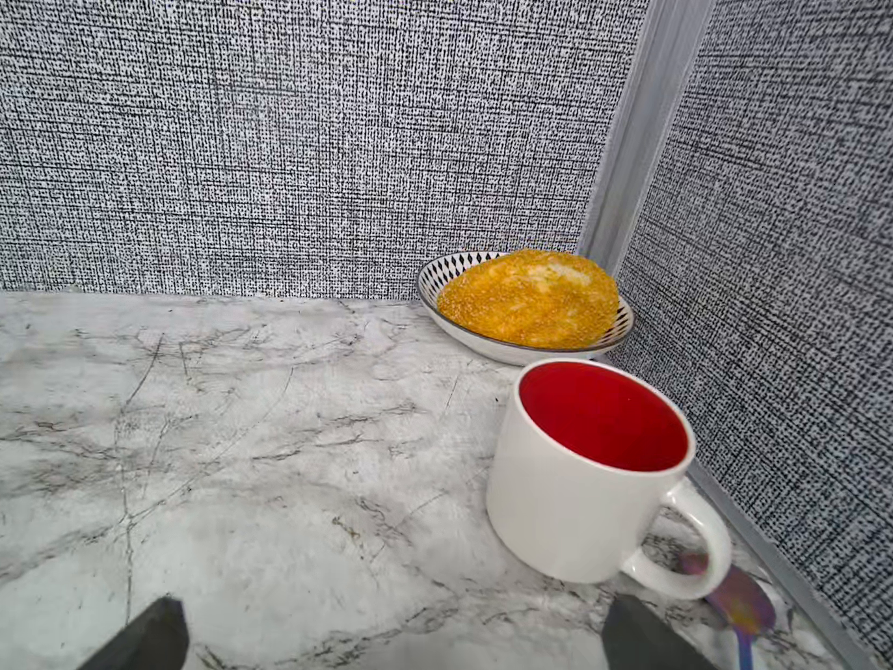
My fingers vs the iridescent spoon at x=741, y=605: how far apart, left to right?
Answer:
Right by 17.7 centimeters
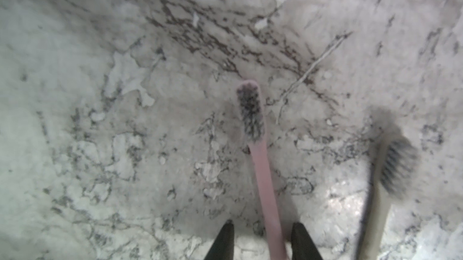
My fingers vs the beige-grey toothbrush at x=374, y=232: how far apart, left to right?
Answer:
Right by 5.0 centimeters
